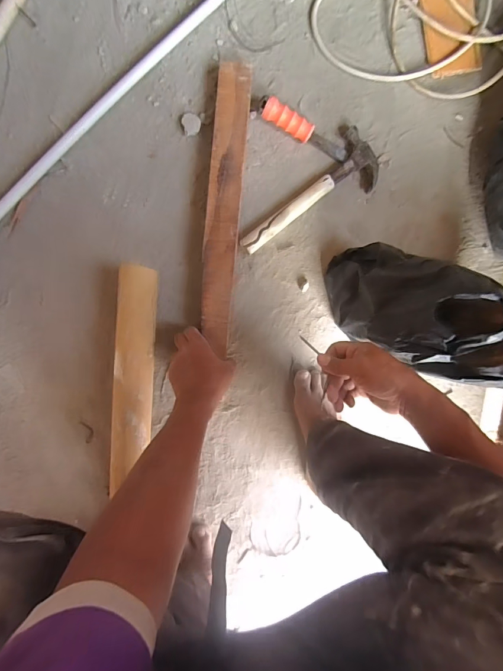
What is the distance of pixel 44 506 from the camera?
609 mm

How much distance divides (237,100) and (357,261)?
31.8 cm

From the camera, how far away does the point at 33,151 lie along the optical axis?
0.575 metres

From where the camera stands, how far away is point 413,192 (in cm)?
65.1

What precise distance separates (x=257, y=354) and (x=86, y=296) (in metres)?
0.307

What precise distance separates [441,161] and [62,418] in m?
0.813

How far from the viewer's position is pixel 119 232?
0.594 metres

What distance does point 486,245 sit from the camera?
0.670 metres

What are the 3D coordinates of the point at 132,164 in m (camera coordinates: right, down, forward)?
(-0.199, -0.285, 0.594)

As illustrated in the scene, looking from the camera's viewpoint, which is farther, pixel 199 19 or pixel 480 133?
pixel 480 133

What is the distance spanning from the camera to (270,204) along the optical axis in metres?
0.619

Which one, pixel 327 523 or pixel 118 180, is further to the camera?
pixel 327 523

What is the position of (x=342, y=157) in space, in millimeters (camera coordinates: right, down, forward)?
(157, -307, 613)

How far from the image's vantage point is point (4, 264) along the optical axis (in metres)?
0.582

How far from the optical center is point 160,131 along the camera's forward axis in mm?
591

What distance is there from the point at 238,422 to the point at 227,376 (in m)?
0.141

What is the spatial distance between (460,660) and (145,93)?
755mm

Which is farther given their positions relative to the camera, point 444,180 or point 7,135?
point 444,180

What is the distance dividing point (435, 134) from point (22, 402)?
858mm

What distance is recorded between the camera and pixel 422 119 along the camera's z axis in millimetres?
626

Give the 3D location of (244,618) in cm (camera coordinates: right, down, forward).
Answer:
(-1.3, 50.7, 63.8)
